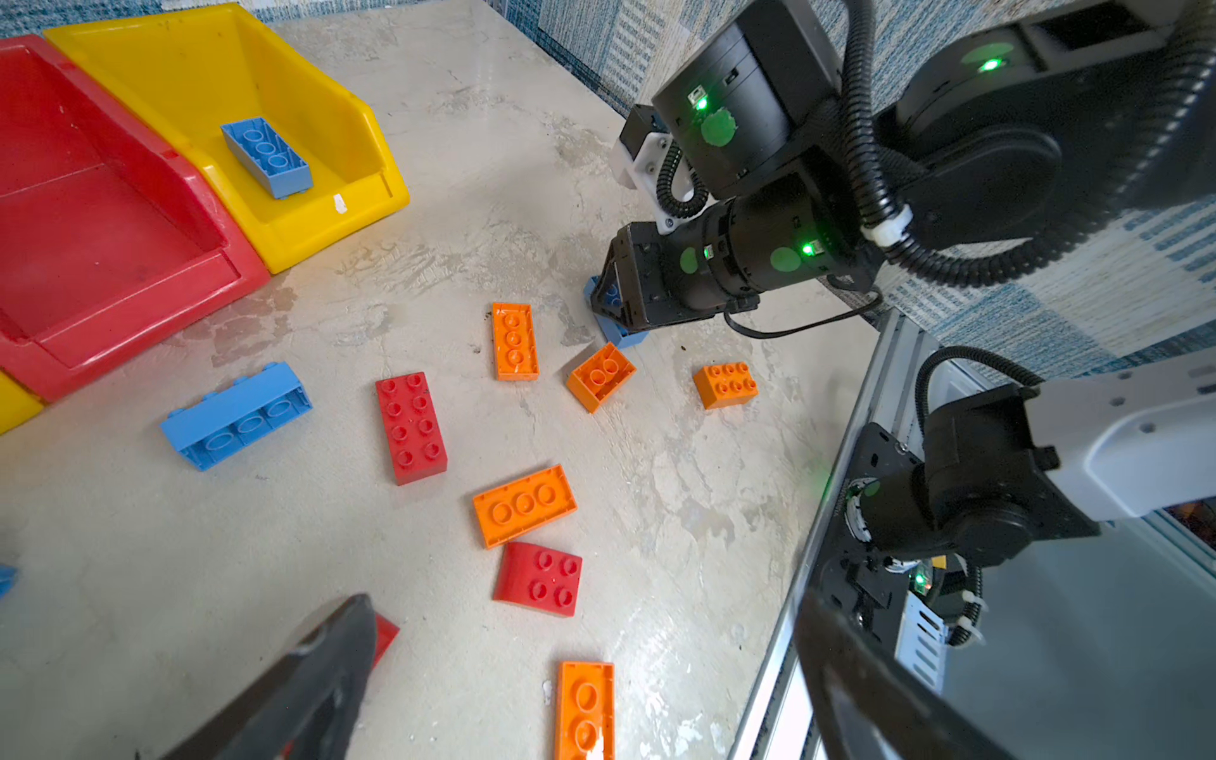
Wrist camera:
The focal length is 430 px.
Measured point to point, the orange brick at <529, 502> and the blue brick at <209, 431> are 0.180 m apart.
The longest side of the orange brick at <529, 502> is approximately 0.063 m.
The estimated depth of the orange brick at <529, 502> from the camera is 0.284 m.
The range from the camera to the blue brick at <209, 431> is 0.227 m.
